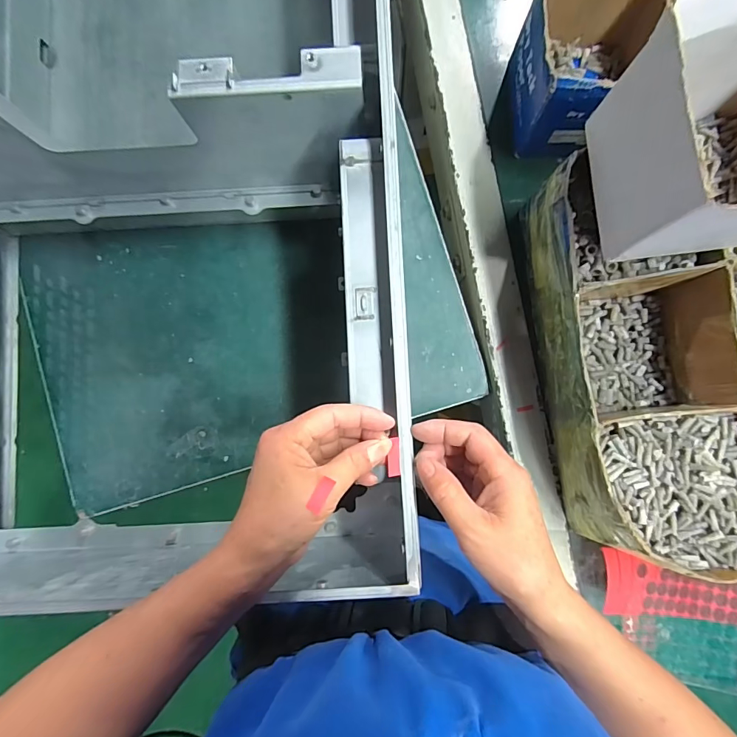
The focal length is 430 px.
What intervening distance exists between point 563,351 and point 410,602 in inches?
10.12

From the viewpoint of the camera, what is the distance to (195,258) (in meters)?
0.519

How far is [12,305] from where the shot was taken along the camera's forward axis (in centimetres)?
52.7

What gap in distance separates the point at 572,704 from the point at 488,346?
342 millimetres

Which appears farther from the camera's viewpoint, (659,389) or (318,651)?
(659,389)

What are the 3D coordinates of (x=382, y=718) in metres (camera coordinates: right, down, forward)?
(0.007, 0.157, 0.187)

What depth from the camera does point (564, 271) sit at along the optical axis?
37.4cm

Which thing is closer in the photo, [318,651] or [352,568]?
[318,651]

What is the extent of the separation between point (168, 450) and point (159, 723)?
0.282 metres

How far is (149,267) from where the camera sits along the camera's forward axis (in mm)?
523

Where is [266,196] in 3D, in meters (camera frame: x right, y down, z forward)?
(-0.102, -0.175, 0.443)

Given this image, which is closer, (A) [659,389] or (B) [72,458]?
(A) [659,389]

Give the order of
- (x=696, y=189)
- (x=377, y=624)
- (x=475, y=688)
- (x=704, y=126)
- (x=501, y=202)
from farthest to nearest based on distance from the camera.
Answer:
(x=501, y=202)
(x=704, y=126)
(x=377, y=624)
(x=696, y=189)
(x=475, y=688)

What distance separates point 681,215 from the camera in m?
0.267

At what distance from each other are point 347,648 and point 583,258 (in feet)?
1.196

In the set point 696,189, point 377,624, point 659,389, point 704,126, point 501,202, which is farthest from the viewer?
point 501,202

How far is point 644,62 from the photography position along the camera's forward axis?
28.6 centimetres

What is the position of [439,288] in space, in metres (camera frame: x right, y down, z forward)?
(0.085, -0.094, 0.503)

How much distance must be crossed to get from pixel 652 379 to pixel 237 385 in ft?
1.505

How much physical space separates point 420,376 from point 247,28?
0.482 meters

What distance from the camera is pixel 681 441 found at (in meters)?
0.356

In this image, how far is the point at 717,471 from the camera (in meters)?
0.352

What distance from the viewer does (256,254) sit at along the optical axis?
1.690ft
